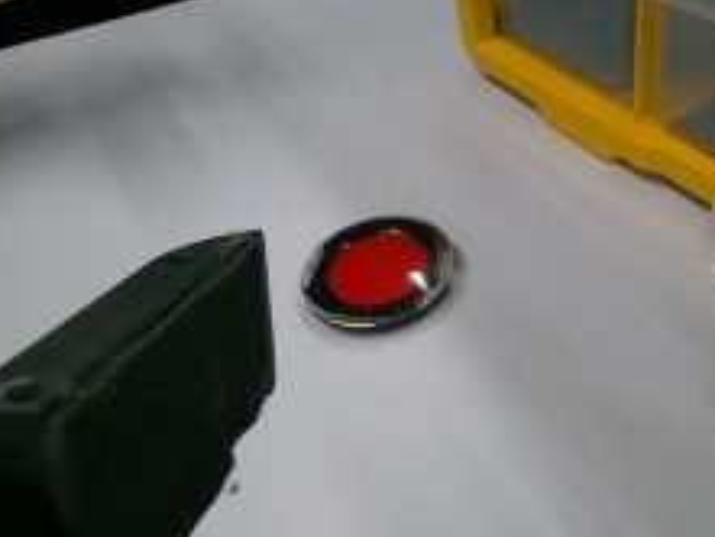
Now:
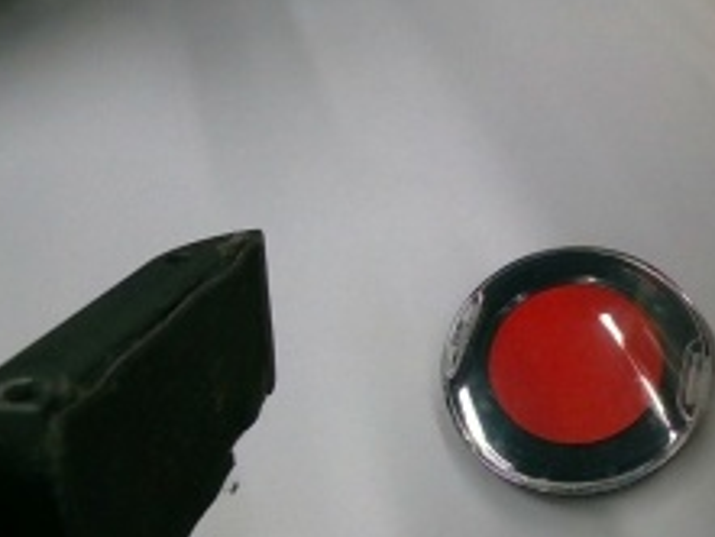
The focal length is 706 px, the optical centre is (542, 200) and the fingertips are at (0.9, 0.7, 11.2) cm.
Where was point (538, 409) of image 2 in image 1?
[358, 292]
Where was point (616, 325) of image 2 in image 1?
[402, 250]
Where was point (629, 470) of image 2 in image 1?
[407, 310]
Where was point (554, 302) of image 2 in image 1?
[366, 244]
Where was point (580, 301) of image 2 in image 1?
[381, 242]
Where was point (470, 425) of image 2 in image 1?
[319, 306]
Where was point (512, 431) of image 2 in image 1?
[343, 304]
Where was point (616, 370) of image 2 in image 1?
[401, 270]
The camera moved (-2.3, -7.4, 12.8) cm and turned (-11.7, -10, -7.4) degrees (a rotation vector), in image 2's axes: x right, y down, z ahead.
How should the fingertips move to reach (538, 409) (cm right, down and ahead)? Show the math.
In image 1: (358, 292)
Lens distortion: small
With the camera's turn undone = (358, 292) rotated by (11.7, 10, 7.4) degrees = (485, 131)
Parallax in y = 131 - 409 = -278 px
Pixels from centre = 131 - 200 = -69 px
Depth = (focal length * move down - pixels from centre * move ahead) / parallax = (706 * (-7.4) - (-69) * 12.8) / (-278) = (-5224.4 - (-883.2)) / (-278) = -4341.2 / (-278) = 15.6 cm
Right of the camera = (x - centre x) * depth / focal length = (538 - 542) * 15.6 / 706 = -0.1 cm
Down from the camera = (y - centre y) * depth / focal length = (409 - 200) * 15.6 / 706 = 4.6 cm
Offset = (right, down, depth) - fingertips = (-0.1, 4.6, 15.6) - (0.9, 0.7, 11.2) = (-1.0, 3.9, 4.4) cm
Is that point where the fingertips would close? no
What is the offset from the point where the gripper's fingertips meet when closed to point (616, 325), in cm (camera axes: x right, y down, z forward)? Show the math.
In image 1: (402, 250)
Lens distortion: small
With the camera's turn undone = (402, 250) rotated by (11.7, 10, 7.4) degrees = (531, 95)
Parallax in y = 95 - 325 = -230 px
Pixels from centre = 95 - 200 = -105 px
Depth = (focal length * move down - pixels from centre * move ahead) / parallax = (706 * (-7.4) - (-105) * 12.8) / (-230) = (-5224.4 - (-1344)) / (-230) = -3880.4 / (-230) = 16.9 cm
Right of the camera = (x - centre x) * depth / focal length = (616 - 542) * 16.9 / 706 = 1.8 cm
Down from the camera = (y - centre y) * depth / focal length = (325 - 200) * 16.9 / 706 = 3.0 cm
Offset = (right, down, depth) - fingertips = (1.8, 3.0, 16.9) - (0.9, 0.7, 11.2) = (0.9, 2.3, 5.7) cm
Is that point where the fingertips would close? no
